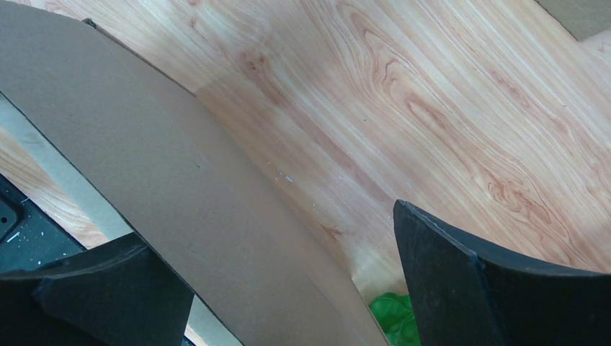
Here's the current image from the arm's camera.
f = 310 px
Looking at this frame, how far are the fingertips from the small cardboard box @ (66, 77) (inches)? Answer: Approx. 4.0 inches.
